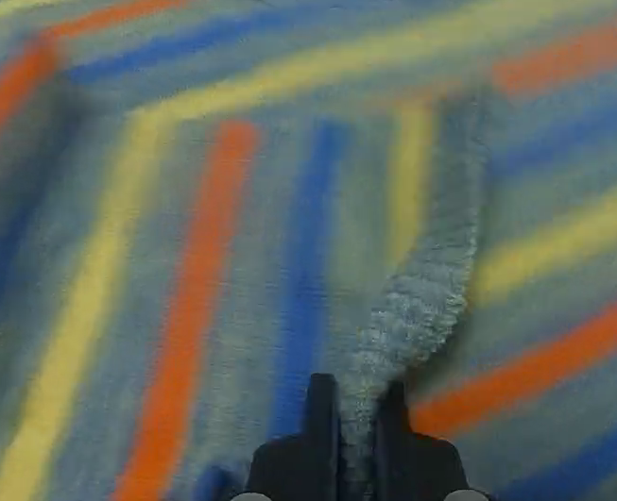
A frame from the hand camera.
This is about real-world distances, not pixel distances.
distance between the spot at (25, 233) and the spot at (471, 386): 0.121 m
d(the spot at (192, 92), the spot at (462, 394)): 0.116 m
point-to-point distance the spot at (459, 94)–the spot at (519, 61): 0.027 m
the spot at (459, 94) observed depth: 0.164 m
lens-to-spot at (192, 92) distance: 0.171 m
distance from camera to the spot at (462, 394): 0.123 m
